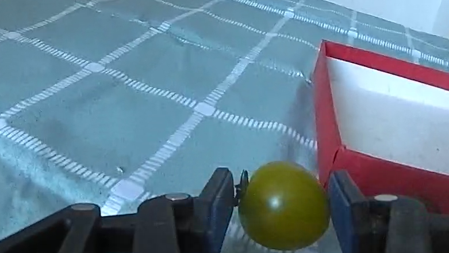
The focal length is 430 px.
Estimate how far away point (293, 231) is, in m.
0.142
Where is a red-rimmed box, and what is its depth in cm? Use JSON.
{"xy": [437, 136], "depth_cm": 33.2}
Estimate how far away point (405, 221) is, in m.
0.089
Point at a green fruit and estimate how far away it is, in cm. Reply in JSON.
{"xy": [283, 209], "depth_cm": 14.1}
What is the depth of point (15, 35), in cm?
30.2
